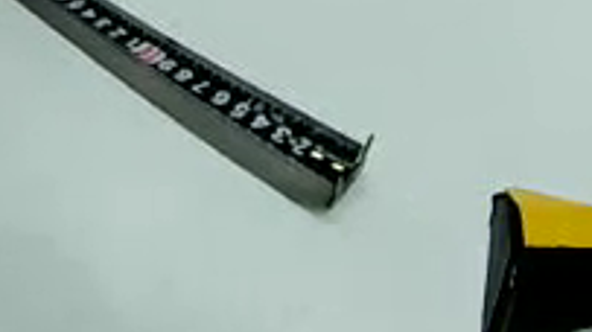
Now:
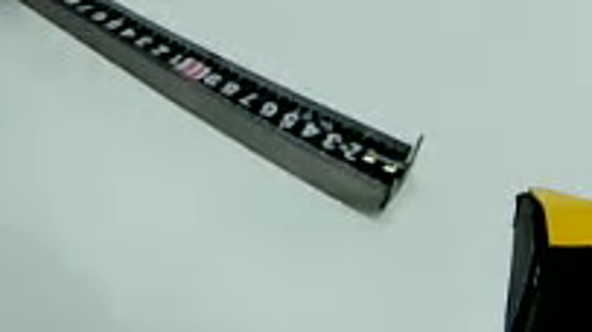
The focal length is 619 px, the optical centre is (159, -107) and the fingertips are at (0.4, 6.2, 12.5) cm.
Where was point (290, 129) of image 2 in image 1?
[240, 120]
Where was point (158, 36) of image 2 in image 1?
[117, 18]
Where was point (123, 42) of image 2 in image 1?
[84, 23]
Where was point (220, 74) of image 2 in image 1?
[175, 60]
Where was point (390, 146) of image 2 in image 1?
[340, 144]
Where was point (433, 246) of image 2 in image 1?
[392, 246]
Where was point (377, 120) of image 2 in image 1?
[333, 117]
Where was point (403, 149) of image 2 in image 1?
[353, 148]
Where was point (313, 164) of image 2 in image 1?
[260, 157]
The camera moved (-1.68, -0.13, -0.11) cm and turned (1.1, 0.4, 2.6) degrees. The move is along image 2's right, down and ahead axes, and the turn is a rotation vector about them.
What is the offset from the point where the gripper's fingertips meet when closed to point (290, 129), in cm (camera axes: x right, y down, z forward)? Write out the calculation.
In image 1: (240, 120)
Lens distortion: too large to triangulate
Depth by eye: about 22.7 cm
Right of the camera: about 5.1 cm
Down from the camera: about 9.3 cm
From the fingertips = (right, down, depth) - fingertips = (5.1, 9.3, 22.7) - (0.4, 6.2, 12.5) = (4.7, 3.1, 10.2) cm
Between the fingers? no
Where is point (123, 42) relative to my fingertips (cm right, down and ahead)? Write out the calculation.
In image 1: (84, 23)
Lens distortion: small
Corrected for the turn = (84, 23) rotated by (-1.1, -0.4, -2.6) degrees = (86, 39)
Disparity in x = 86 - 123 = -37 px
Pixels from centre = 86 - 159 = -73 px
Depth = (focal length * move right - pixels from centre * move ahead) / disparity = (619 * (-1.68) - (-73) * (-0.11)) / (-37) = (-1039.92 - 8.03) / (-37) = -1047.95 / (-37) = 28.3 cm
Right of the camera: about -1.7 cm
Down from the camera: about 7.0 cm
From the fingertips = (right, down, depth) - fingertips = (-1.7, 7.0, 28.3) - (0.4, 6.2, 12.5) = (-2.1, 0.8, 15.8) cm
Between the fingers? no
